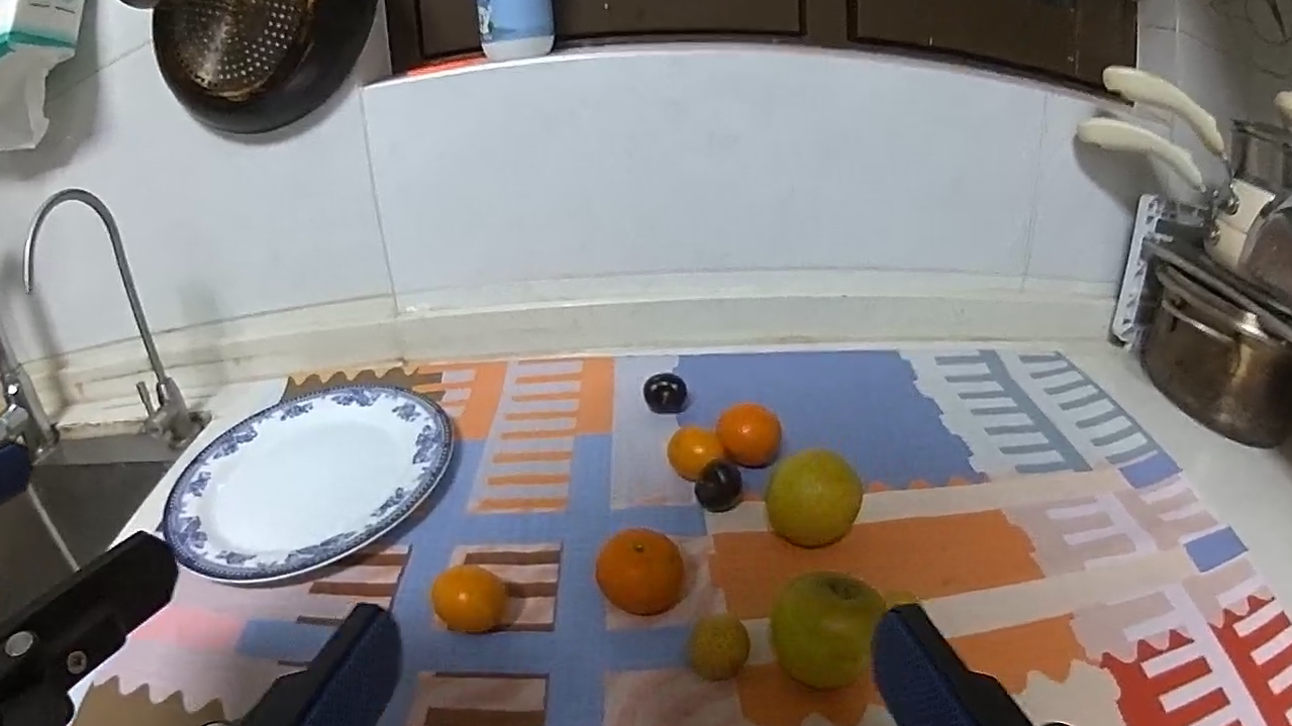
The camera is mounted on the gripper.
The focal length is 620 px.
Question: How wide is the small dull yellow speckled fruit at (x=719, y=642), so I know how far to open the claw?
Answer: 26 mm

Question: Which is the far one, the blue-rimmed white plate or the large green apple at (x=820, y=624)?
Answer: the blue-rimmed white plate

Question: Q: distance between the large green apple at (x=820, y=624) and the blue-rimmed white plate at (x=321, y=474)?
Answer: 333 mm

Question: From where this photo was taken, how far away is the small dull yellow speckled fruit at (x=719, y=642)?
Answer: 247 mm

